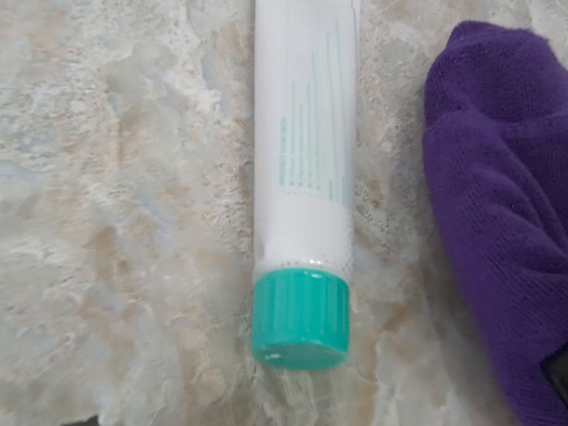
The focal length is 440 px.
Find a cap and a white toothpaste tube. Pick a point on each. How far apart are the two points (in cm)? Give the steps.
Cap: pixel (301, 297), depth: about 11.5 cm
White toothpaste tube: pixel (306, 16), depth: about 17.6 cm
Offset across the image: about 9.3 cm
Depth offset = 17.6 - 11.5 = 6.1 cm
Distance = sqrt(offset across the image^2 + depth offset^2) = sqrt(9.3^2 + 6.1^2) = 11.1 cm
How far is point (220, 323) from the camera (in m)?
0.129
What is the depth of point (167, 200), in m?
0.141
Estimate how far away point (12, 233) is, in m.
0.125
